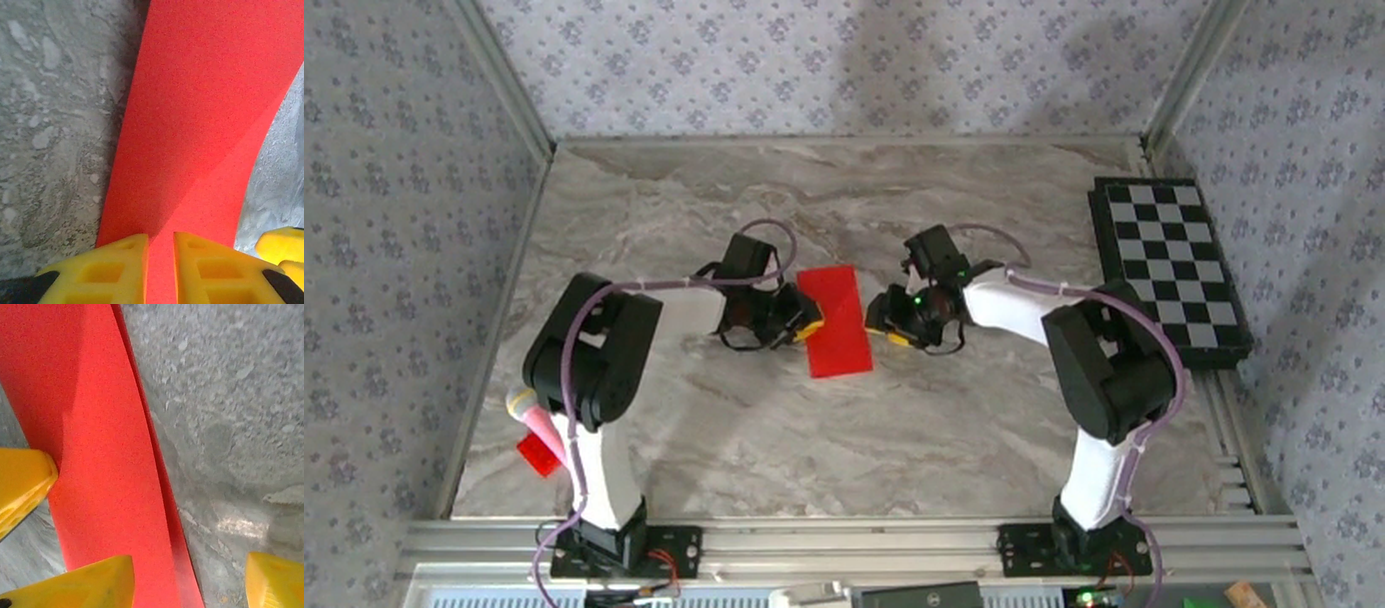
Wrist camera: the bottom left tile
(1) Give the horizontal offset in the image from the fingertips to the sheet @ x=60, y=389. No need to be exact.
Solution: left by 6 cm
(2) Estimate the vertical offset, in the gripper frame, from the end-effector axis to the sheet @ x=60, y=389. No need to be exact.
Solution: up by 4 cm
(3) How far ahead, along the approach direction, is the sheet @ x=60, y=389 from the gripper fingers? No need to be exact.
Solution: approx. 7 cm
